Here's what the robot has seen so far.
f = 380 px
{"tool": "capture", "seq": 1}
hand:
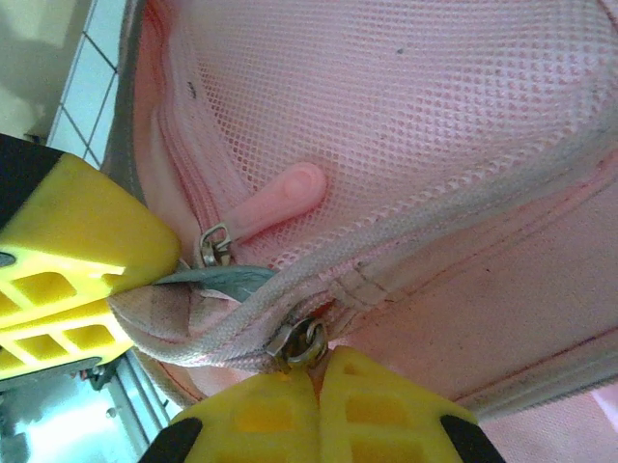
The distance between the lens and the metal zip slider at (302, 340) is 3.3 inches.
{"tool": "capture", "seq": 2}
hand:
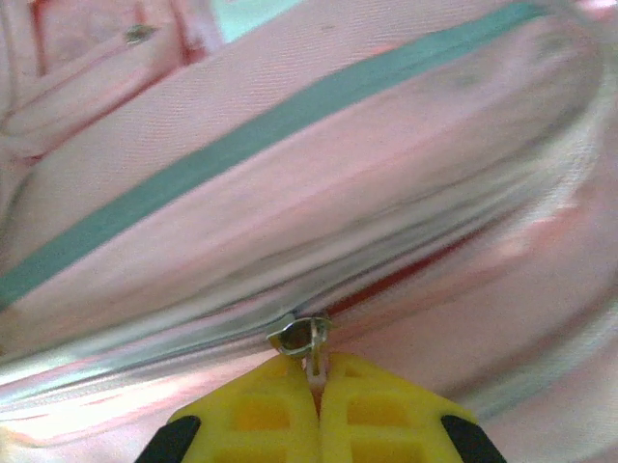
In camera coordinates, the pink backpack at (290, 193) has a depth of 3.8 inches.
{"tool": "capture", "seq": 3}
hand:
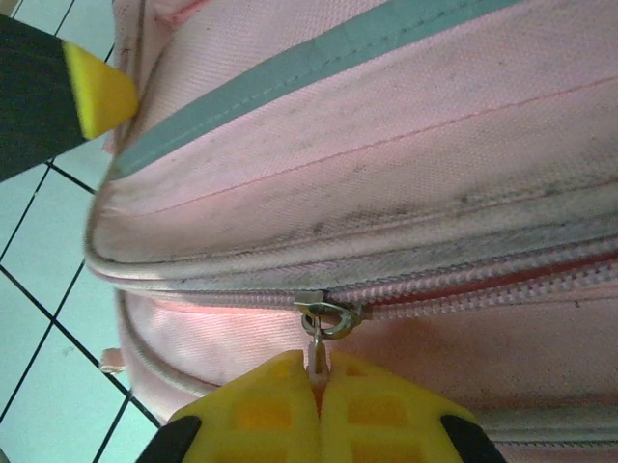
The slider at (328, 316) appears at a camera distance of 3.7 inches.
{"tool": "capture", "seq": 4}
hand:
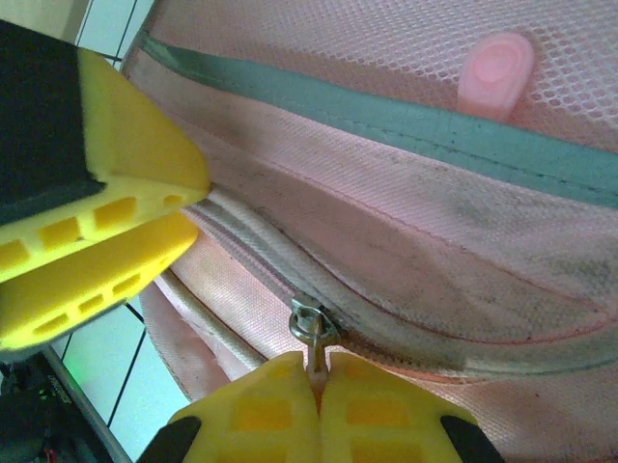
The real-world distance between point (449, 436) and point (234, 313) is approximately 3.0 inches.
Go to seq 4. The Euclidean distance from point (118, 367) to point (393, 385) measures 12.7 inches.
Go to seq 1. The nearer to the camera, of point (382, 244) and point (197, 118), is point (382, 244).
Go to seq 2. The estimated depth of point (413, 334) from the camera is 3.8 inches.
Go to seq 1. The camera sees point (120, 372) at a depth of 15.9 inches.
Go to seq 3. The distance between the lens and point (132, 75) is 6.6 inches.
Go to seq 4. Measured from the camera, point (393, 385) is 2.9 inches away.
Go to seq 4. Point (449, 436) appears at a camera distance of 2.2 inches.
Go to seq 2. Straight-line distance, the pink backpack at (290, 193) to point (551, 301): 2.7 inches.
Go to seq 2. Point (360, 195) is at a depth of 3.5 inches.
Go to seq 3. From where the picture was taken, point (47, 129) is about 5.3 inches away.
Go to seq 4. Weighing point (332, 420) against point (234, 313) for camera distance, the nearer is point (332, 420).
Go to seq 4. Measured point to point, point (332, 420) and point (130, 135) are 2.8 inches apart.
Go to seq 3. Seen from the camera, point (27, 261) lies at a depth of 12.6 inches.
